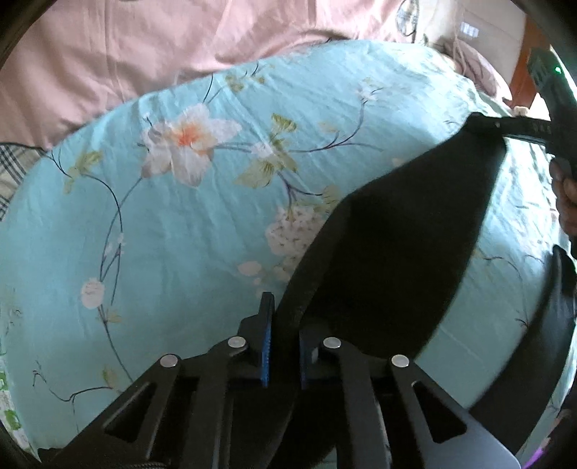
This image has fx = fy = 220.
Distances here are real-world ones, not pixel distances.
The estimated distance from the spot at (170, 318) to the spot at (135, 248) is 0.070 m.
The distance between the lens and the spot at (468, 242) is 0.121 m.
Seen from the camera, the spot at (403, 191) lies at a depth of 0.141 m.
Of the spot at (268, 195) and the spot at (166, 334), the shallower in depth is the spot at (166, 334).
From the viewpoint of this photo, the spot at (135, 248) is 0.155 m away.
The distance between the lens and the spot at (424, 365) is 0.109 m.
